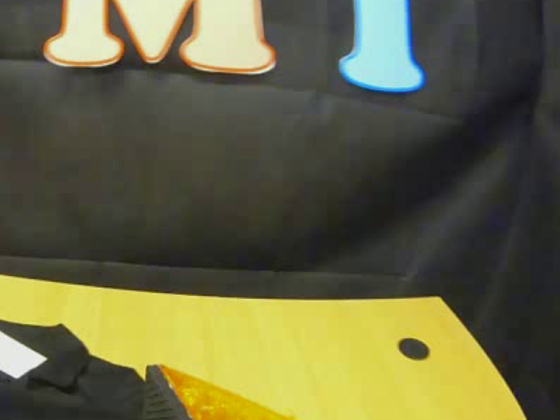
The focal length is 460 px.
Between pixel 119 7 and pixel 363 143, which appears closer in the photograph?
pixel 119 7

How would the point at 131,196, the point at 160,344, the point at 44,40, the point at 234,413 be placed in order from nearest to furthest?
the point at 234,413
the point at 160,344
the point at 44,40
the point at 131,196

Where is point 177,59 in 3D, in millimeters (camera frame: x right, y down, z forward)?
(-134, -247, 641)

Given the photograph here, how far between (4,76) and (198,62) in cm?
29.0

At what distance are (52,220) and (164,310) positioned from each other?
25.7cm

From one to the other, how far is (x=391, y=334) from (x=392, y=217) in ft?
0.94

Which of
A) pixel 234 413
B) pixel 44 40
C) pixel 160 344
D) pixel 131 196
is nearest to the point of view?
pixel 234 413

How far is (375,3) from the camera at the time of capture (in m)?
0.71

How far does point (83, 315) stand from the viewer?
0.51m

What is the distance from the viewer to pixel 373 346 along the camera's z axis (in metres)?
0.59

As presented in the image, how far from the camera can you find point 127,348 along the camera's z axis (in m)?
0.48

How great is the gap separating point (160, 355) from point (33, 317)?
0.533 feet

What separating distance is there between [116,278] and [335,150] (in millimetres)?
430

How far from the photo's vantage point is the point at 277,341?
559mm

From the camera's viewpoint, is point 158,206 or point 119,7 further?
point 158,206

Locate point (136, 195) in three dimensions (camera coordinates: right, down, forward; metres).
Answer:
(-0.219, -0.027, 0.684)

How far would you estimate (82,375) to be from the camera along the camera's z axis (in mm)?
399

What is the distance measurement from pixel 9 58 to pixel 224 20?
33.0cm

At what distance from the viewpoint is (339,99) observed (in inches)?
29.03

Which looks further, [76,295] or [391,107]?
[391,107]

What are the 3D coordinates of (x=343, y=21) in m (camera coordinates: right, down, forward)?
(0.136, -0.325, 0.705)

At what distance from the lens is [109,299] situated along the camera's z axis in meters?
0.56

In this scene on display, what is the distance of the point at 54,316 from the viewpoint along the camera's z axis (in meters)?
0.49
